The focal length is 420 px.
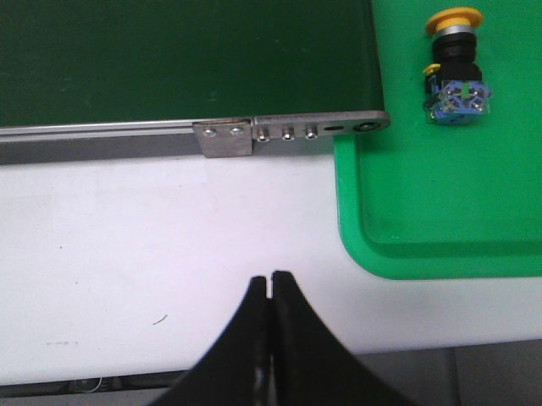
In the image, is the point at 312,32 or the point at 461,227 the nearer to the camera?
the point at 312,32

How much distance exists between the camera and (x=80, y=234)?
288 mm

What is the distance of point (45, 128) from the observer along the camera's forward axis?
0.231 m

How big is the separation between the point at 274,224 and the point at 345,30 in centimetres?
13.4

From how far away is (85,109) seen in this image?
232 mm

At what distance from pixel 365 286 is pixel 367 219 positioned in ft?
0.152

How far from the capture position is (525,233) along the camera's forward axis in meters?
0.299

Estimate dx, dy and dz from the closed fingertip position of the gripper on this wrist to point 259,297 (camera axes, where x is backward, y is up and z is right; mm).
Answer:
(19, 8, -5)

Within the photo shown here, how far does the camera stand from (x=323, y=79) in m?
0.242

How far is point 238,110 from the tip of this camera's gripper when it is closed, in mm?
145

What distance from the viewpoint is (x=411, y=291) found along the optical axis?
0.290 meters

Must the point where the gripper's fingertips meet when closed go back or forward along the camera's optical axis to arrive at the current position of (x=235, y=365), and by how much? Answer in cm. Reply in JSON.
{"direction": "back", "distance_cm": 4.5}

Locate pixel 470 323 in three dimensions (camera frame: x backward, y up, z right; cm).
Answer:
(-28.8, -8.9, 13.8)

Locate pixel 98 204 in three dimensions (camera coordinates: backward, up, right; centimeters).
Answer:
(-29.3, -0.8, -11.9)

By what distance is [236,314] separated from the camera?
9.1 centimetres

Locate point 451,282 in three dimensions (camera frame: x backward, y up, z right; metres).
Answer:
(-0.292, -0.062, 0.127)

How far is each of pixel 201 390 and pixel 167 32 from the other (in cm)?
22.2

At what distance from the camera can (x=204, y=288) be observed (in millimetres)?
285

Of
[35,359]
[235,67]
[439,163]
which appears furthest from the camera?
[439,163]

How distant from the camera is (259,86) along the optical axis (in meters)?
0.239

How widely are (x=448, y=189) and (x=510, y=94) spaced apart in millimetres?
92

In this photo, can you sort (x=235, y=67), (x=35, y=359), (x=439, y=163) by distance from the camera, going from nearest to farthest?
(x=235, y=67), (x=35, y=359), (x=439, y=163)

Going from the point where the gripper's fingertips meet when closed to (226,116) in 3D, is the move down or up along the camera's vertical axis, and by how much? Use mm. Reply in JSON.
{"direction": "up", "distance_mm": 75}

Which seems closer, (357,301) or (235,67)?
(235,67)

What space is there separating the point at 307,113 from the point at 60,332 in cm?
21.3

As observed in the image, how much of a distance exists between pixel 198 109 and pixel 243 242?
0.102 metres

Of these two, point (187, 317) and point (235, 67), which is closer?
point (235, 67)
